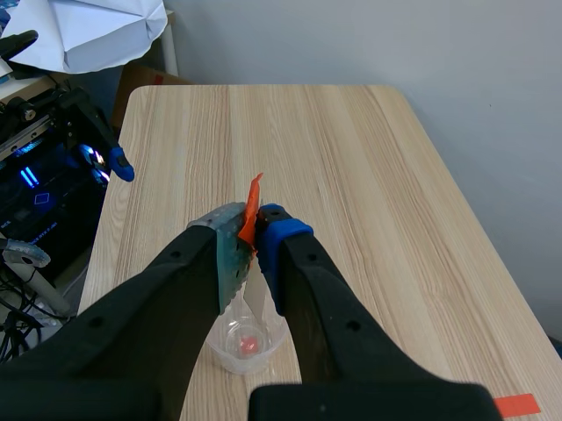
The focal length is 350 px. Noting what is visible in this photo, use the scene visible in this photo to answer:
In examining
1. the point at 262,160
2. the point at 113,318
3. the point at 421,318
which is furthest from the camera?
the point at 262,160

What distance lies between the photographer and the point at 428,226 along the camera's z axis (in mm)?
546

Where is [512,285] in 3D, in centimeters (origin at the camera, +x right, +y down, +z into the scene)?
(32.7, 11.2, 49.2)

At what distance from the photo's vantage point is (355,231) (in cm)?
52.9

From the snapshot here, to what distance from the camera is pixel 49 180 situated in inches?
43.94

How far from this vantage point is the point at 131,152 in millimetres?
601

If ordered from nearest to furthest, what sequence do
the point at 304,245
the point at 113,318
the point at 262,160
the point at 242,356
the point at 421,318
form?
the point at 113,318, the point at 304,245, the point at 242,356, the point at 421,318, the point at 262,160

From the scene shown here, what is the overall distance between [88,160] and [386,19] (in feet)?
3.392

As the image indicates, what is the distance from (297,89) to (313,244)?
2.332 feet

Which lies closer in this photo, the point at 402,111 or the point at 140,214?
the point at 140,214

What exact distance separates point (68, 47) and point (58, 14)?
0.152 meters

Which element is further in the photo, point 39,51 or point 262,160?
point 39,51

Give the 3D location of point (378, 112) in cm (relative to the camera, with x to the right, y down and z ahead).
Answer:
(19.5, -20.2, 72.4)

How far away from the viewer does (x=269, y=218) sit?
11.4 cm

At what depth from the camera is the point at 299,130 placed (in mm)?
669

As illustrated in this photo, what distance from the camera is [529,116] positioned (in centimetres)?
69.6

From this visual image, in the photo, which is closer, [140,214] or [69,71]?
[140,214]

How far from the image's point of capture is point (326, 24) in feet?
2.490

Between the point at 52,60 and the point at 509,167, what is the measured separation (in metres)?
0.991

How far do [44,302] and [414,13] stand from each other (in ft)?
4.189

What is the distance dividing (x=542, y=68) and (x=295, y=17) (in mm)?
512

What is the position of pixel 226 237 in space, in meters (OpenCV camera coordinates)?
(-0.019, 0.009, 0.109)

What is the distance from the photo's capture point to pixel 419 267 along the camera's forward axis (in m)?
0.498
